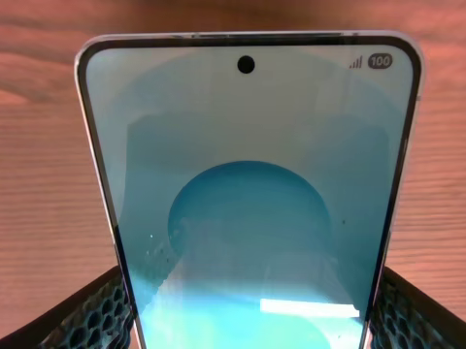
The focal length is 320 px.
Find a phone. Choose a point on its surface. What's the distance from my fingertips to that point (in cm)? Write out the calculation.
Where the fingertips would meet: pixel (243, 286), depth: about 9.5 cm
Phone: pixel (249, 124), depth: about 7.1 cm
Forward = object depth - fingertip depth = 7.1 - 9.5 = -2.4 cm
Right of the fingertips: about 0.2 cm
Down from the fingertips: about -4.5 cm
Total distance = sqrt(forward^2 + right^2 + down^2) = sqrt((-2.4)^2 + 0.2^2 + (-4.5)^2) = 5.1 cm
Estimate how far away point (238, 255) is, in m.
0.085
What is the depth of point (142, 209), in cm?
8.1
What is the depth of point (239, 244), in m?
0.084
